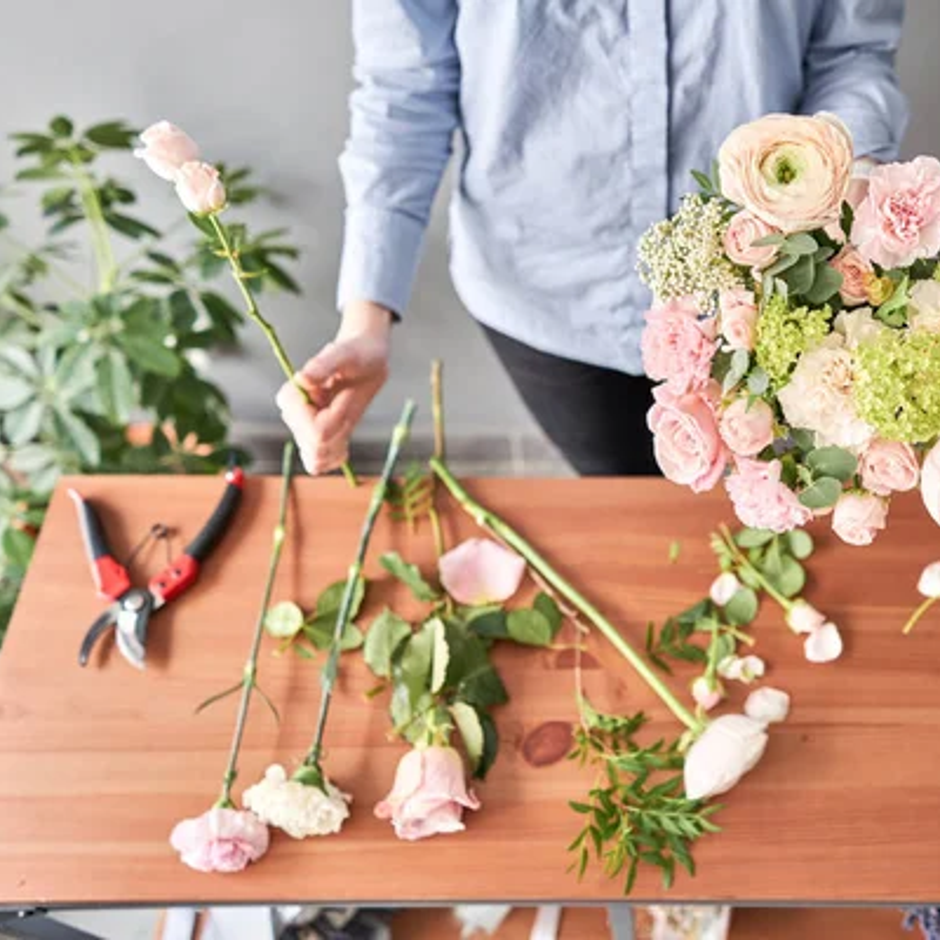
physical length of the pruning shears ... 18.7 cm
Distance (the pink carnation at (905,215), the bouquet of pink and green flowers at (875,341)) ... 7.0 cm
